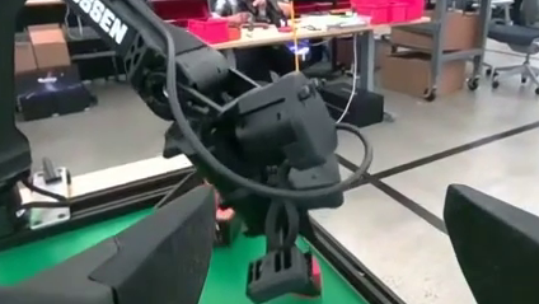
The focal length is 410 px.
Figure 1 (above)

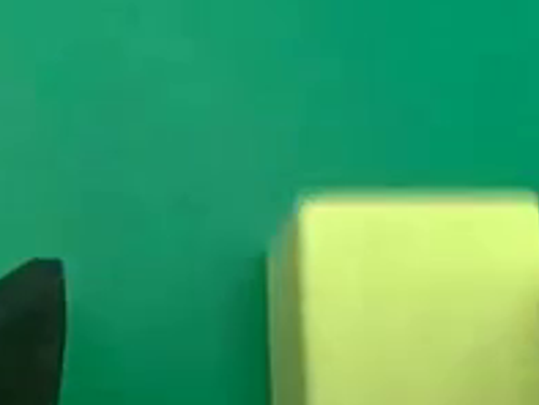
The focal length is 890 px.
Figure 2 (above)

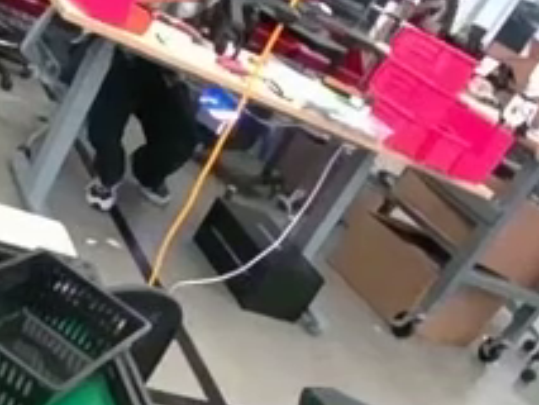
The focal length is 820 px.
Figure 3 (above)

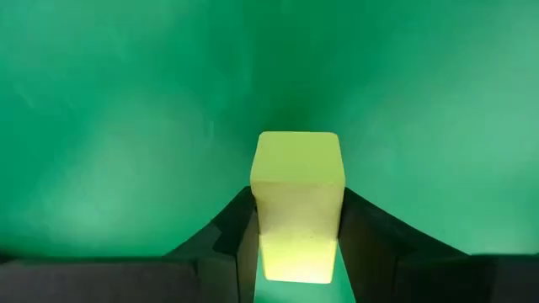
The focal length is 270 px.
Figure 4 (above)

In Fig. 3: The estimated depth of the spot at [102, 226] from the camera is 3.04 m.
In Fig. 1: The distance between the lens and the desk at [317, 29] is 2.65 m.
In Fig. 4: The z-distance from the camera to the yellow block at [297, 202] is 0.09 m.
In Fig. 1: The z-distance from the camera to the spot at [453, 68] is 3.55 m.
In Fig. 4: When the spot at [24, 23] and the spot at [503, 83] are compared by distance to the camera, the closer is the spot at [24, 23].
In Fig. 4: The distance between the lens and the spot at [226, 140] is 0.13 m.
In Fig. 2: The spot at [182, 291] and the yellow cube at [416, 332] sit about 0.04 m from each other.
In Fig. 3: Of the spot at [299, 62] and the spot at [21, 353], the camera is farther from the spot at [299, 62].
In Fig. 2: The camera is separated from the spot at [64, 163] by 0.13 m.
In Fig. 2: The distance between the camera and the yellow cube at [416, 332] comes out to 0.10 m.
